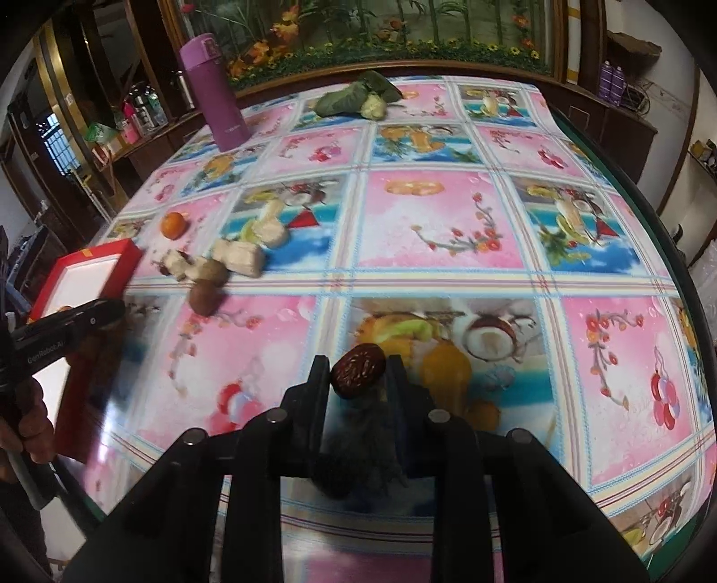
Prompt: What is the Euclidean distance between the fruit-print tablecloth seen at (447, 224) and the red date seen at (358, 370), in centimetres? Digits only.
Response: 14.3

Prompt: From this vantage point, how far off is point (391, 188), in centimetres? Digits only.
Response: 24.1

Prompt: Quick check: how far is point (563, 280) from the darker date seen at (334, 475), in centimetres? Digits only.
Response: 19.4

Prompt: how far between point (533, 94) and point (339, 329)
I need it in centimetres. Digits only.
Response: 55.6

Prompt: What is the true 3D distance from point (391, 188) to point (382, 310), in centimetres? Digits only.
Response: 13.1

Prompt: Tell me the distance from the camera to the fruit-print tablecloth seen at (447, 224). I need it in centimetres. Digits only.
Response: 20.5

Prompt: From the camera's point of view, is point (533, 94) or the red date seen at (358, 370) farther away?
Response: point (533, 94)

